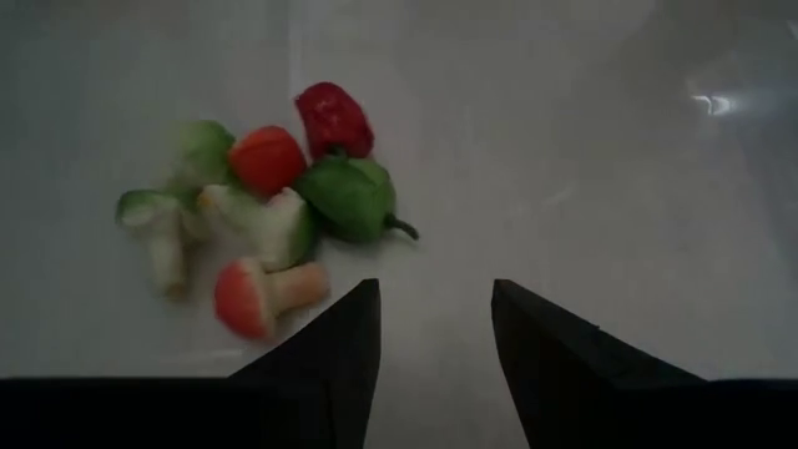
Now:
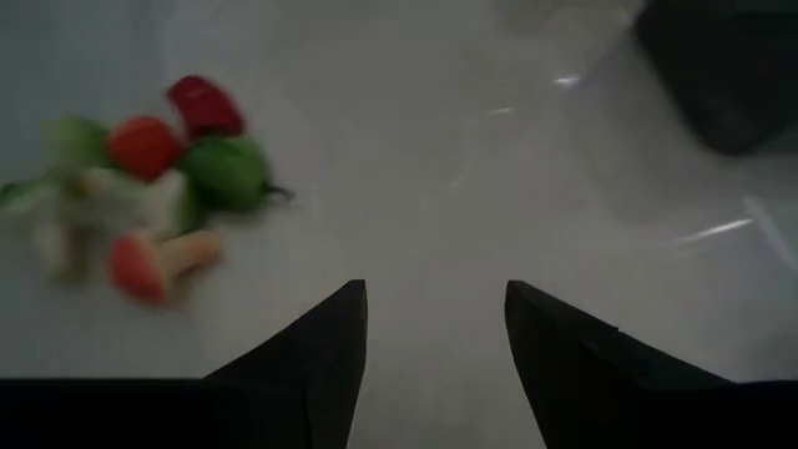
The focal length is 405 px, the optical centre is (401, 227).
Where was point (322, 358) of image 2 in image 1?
on the gripper
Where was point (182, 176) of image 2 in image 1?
[300, 200]
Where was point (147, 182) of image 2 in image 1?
[263, 204]
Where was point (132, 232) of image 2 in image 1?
[241, 259]
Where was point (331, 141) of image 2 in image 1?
[465, 169]
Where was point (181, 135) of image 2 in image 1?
[305, 151]
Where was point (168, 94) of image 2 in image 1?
[296, 103]
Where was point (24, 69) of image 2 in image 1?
[169, 69]
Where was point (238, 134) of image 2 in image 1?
[366, 155]
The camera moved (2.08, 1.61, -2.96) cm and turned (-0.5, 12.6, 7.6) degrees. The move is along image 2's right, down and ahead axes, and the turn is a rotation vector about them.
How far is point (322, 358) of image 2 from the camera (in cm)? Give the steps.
In image 1: it moves with the camera, so can't triangulate
Estimated depth ~ 6.4 cm
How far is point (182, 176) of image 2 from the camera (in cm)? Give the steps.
In image 1: (300, 200)
Lens distortion: small
Corrected for the turn = (300, 200) rotated by (0.5, -12.6, -7.6) degrees = (195, 215)
Shift in y = 215 - 176 = 39 px
Pixels from centre = 215 - 227 = -12 px
Depth = (focal length * move down - pixels from centre * move ahead) / shift = (405 * 1.61 - (-12) * (-2.96)) / 39 = (652.05 - 35.52) / 39 = 616.53 / 39 = 15.8 cm
